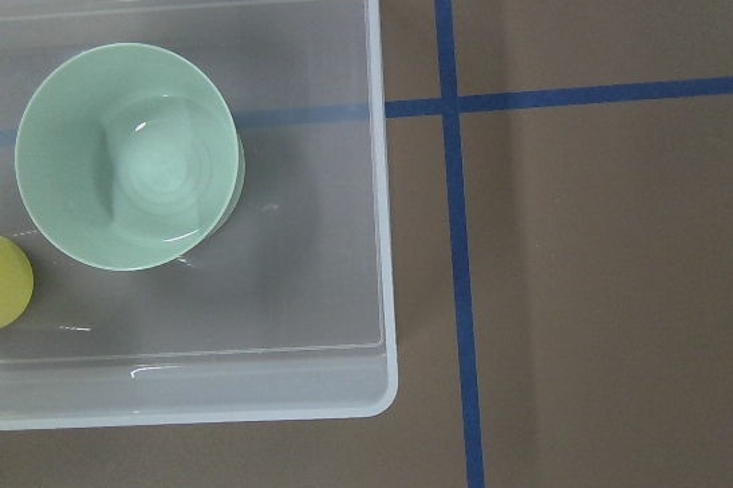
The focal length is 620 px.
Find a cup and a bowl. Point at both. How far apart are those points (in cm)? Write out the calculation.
Cup: pixel (12, 282), depth ≈ 35.3 cm
Bowl: pixel (127, 154), depth ≈ 37.7 cm
Offset in the image plane ≈ 9.3 cm
Depth offset = 37.7 − 35.3 = 2.4 cm
Total distance = √(offset in the image plane² + depth offset²) = √(9.3² + 2.4²) = 9.6 cm
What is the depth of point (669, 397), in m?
0.364
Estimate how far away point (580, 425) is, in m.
0.365
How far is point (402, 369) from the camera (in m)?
0.369
